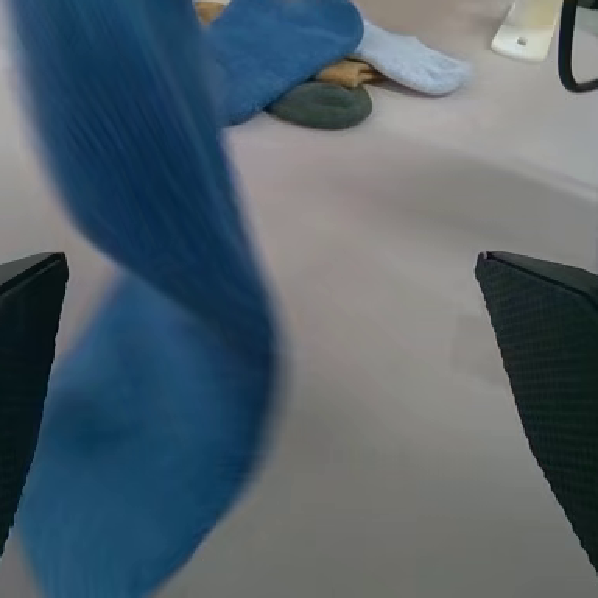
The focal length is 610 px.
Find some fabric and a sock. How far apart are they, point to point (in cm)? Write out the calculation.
Fabric: pixel (270, 41), depth ~ 40.2 cm
Sock: pixel (397, 56), depth ~ 43.0 cm
Offset in the image plane ~ 9.3 cm
Depth offset = 43.0 - 40.2 = 2.8 cm
Straight-line distance = sqrt(offset in the image plane**2 + depth offset**2) = sqrt(9.3**2 + 2.8**2) = 9.7 cm
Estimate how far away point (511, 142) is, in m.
0.368
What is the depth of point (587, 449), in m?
0.073
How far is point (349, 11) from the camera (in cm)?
43.4
